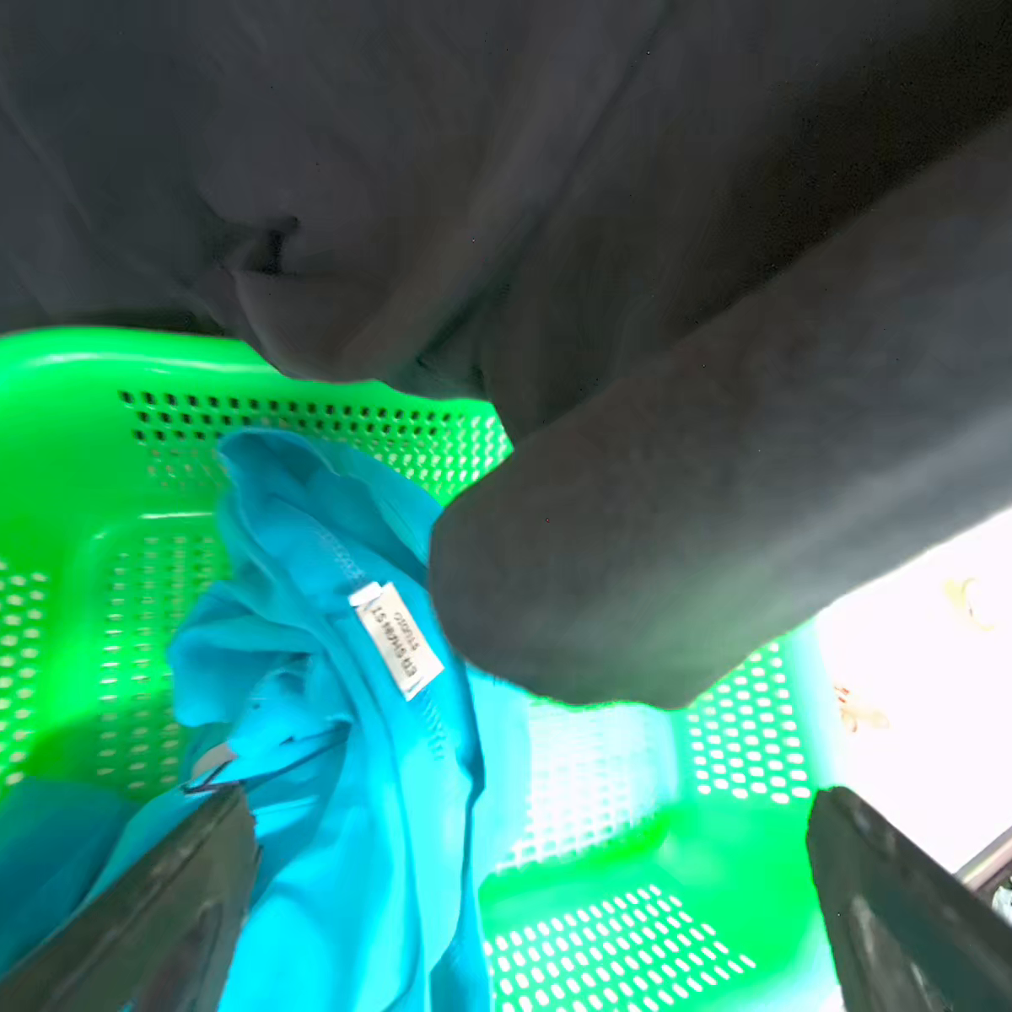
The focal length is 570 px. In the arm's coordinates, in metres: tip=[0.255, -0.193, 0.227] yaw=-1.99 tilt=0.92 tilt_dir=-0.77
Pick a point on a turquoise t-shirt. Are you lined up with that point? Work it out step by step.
Turquoise t-shirt: pixel (344, 700)
Going straight down, the gripper lands at: (400, 780)
Offset right in the image ≈ -0.018 m
Offset up in the image ≈ 0.023 m
Image right, in the arm's axes = (cos(yaw), sin(yaw)) = (cos(-1.99), sin(-1.99)) = (-0.407, -0.913)
Image up, in the arm's axes = (-sin(yaw), cos(yaw)) = (0.913, -0.407)
Move = offset right × image right + offset up × image up = -0.018 × (-0.407, -0.913) + 0.023 × (0.913, -0.407) = (0.028, 0.007) m
New position = tip + move = (0.255, -0.193) + (0.028, 0.007) = (0.283, -0.186) m
Length of the move = √(0.028² + 0.007²) = 0.029 m
Lined up (within 0.02 m)? 0.029 ≥ 0.02, so no
